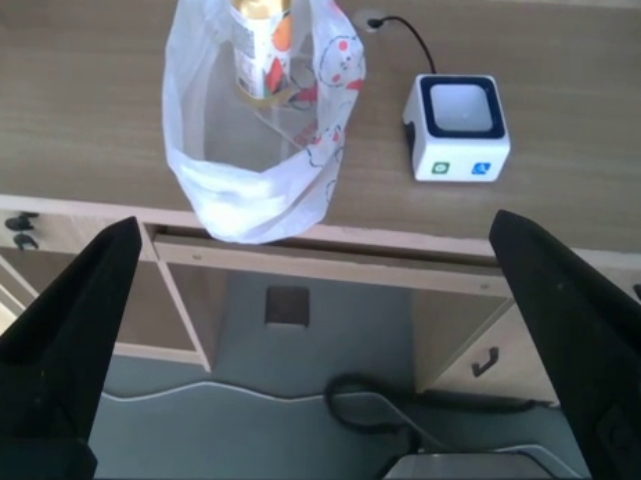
measured depth of the spot at pixel [521, 17]: 29.4 in
the spot at pixel [42, 215] depth: 20.4 in
depth at the spot at pixel [366, 192]: 20.5 in
the spot at pixel [270, 302] behind the spot at pixel [94, 260] (depth): 43.1 in
d_depth(the spot at pixel [233, 342], the spot at pixel [331, 213]): 25.5 in
